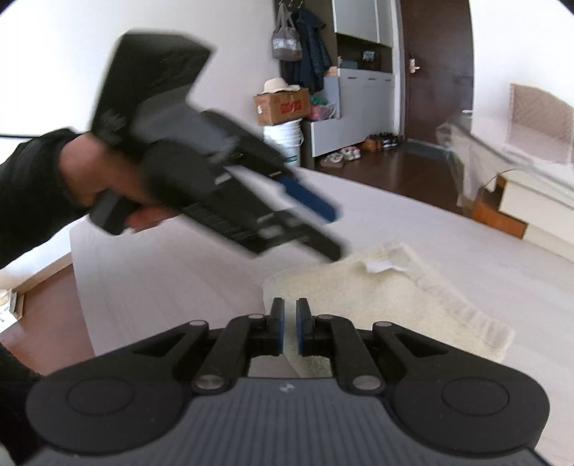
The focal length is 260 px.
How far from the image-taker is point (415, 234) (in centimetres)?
26.4

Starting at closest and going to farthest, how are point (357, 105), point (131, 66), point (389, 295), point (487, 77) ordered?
point (131, 66)
point (389, 295)
point (487, 77)
point (357, 105)

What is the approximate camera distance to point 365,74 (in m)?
2.318

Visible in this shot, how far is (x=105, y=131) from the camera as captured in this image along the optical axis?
12.6cm

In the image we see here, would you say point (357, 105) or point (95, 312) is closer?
point (95, 312)

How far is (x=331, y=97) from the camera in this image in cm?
220.9

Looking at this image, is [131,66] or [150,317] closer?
[131,66]

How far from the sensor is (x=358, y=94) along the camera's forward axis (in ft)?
7.793

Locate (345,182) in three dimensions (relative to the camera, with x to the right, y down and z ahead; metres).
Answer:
(0.086, -0.087, 0.389)

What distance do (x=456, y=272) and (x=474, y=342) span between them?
3.20 inches

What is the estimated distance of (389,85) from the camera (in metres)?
2.699

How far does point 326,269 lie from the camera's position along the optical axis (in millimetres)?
223

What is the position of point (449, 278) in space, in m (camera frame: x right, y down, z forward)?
(0.143, 0.034, 0.204)

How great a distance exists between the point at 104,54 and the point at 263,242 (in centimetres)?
190.3

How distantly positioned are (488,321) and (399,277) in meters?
0.086

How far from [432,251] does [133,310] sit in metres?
0.283

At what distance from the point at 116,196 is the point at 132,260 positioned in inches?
4.09

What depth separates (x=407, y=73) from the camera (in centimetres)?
269.2

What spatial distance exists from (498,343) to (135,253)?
35.6 centimetres

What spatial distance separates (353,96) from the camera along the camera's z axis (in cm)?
233.4

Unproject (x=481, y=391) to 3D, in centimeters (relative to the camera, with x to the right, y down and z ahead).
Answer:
(4.5, 3.5, 4.2)

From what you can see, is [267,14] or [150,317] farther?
[267,14]

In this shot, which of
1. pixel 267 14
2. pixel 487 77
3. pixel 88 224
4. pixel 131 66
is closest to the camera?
pixel 131 66
